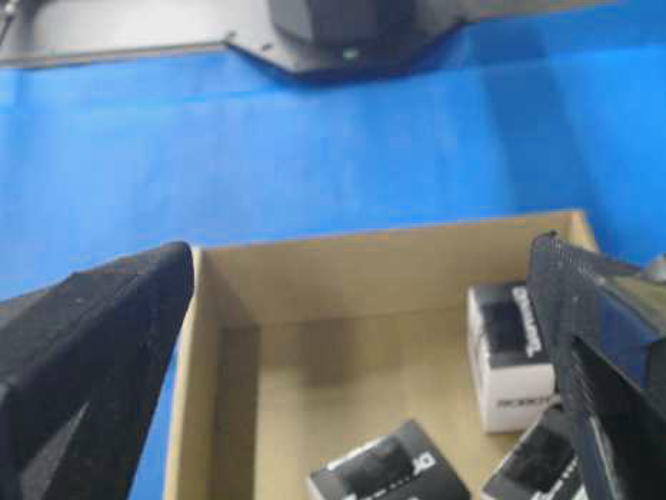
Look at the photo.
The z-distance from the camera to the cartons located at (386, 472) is 421 mm.
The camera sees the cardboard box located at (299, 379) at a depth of 530 mm.
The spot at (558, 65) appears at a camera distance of 732 mm.
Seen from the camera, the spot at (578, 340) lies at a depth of 133 mm.
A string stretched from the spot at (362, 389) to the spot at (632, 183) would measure 246 mm.
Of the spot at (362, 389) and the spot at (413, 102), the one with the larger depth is the spot at (413, 102).
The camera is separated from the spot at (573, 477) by 411 mm.
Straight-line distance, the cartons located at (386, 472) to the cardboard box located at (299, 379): 120 mm.
